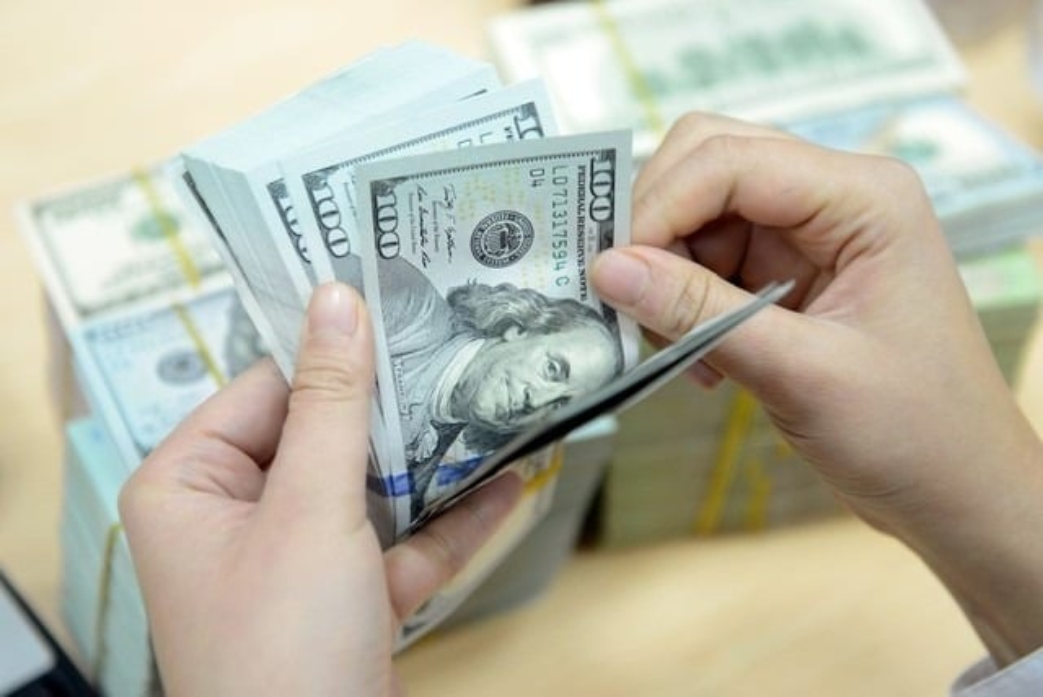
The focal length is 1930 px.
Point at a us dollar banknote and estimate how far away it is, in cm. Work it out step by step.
Location: (488, 298)
Opposite edges: (400, 533), (546, 139)
Size in pixels = √((546 - 400)² + (533 - 139)²) = 420 px
True size ≈ 10.1 cm
Depth = focal length · true size / size in pixels = 1930 · 10.1 / 420 = 46.4 cm
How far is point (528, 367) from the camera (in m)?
0.471
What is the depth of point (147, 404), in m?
0.533
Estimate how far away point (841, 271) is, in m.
0.500
